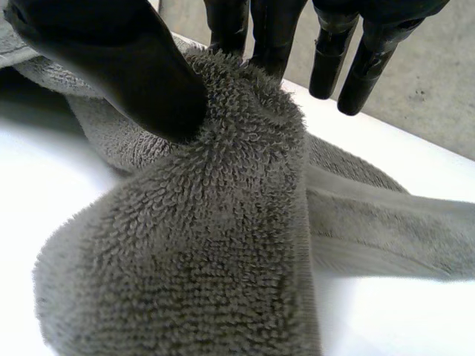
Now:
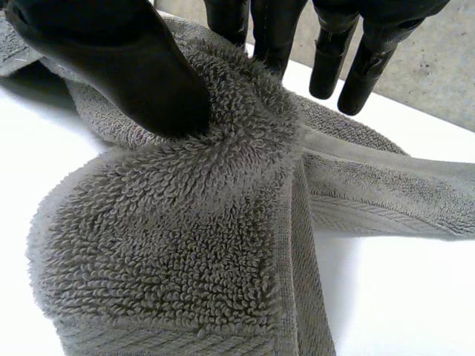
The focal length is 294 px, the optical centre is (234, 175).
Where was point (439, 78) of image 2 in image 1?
[434, 104]
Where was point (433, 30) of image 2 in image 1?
[428, 59]
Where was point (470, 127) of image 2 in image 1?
[464, 153]
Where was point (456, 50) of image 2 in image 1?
[450, 78]
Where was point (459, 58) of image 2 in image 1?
[453, 87]
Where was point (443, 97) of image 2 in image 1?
[438, 123]
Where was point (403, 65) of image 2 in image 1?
[399, 91]
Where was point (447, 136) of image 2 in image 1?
[442, 163]
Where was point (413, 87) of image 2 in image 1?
[408, 112]
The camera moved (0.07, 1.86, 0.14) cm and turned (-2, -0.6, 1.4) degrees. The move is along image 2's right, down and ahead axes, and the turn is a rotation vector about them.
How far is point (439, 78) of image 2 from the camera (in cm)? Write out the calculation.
Match in image 1: (434, 104)
Lens distortion: small
With the camera's turn undone = (434, 104) rotated by (2, 0.6, -1.4) degrees = (439, 87)
Shift in y = 87 − 78 = 9 px, too small to triangulate
Depth by eye ≈ 53.3 cm
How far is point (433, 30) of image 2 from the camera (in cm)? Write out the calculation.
Match in image 1: (428, 59)
Lens distortion: small
With the camera's turn undone = (428, 59) rotated by (2, 0.6, -1.4) degrees = (432, 41)
Shift in y = 41 − 30 = 11 px
Pixels from centre = 41 − 175 = -134 px
Depth = (focal length × move down − pixels from centre × move ahead) / shift = (294 × 1.86 − (-134) × 0.14) / 11 = (546.84 − (-18.76)) / 11 = 565.6 / 11 = 51.4 cm
